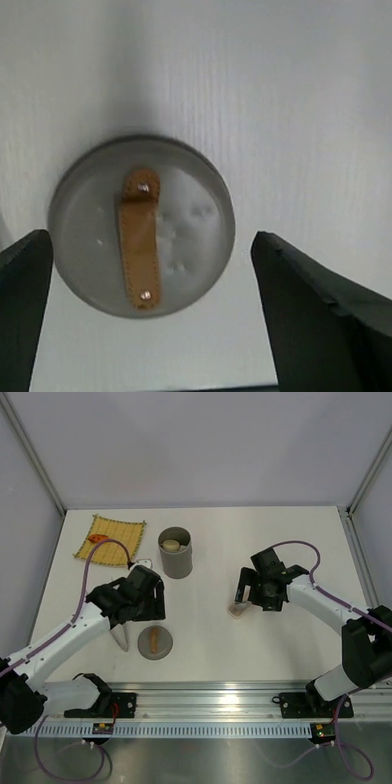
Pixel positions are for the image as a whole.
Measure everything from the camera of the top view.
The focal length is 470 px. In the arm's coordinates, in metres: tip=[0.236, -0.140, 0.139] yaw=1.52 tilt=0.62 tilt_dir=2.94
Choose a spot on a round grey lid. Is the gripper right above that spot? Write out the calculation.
Round grey lid: at (141, 238)
Spot straight below the gripper: (137, 173)
Offset right in the image ≈ 0.002 m
Offset up in the image ≈ -0.034 m
Image right, in the arm's axes = (cos(yaw), sin(yaw)) = (cos(1.52), sin(1.52)) = (0.051, 0.999)
Image up, in the arm's axes = (-sin(yaw), cos(yaw)) = (-0.999, 0.051)
Move = offset right * image right + offset up * image up = 0.002 * (0.051, 0.999) + (-0.034) * (-0.999, 0.051) = (0.034, 0.000) m
Goal = tip + move = (0.236, -0.140) + (0.034, 0.000) = (0.270, -0.140) m
Length of the move = sqrt(0.034^2 + 0.000^2) = 0.034 m
Lined up (within 0.02 m)? 0.034 >= 0.02, so no
